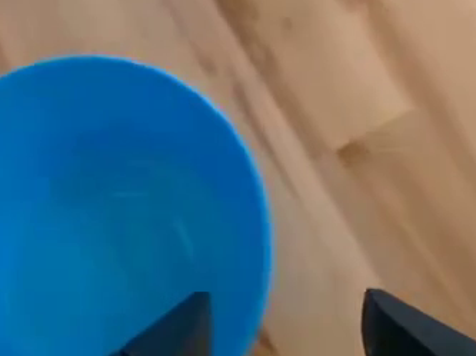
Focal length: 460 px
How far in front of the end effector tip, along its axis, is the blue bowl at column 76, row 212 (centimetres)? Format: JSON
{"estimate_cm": 7.2}
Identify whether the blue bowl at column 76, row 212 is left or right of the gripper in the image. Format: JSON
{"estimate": "left"}
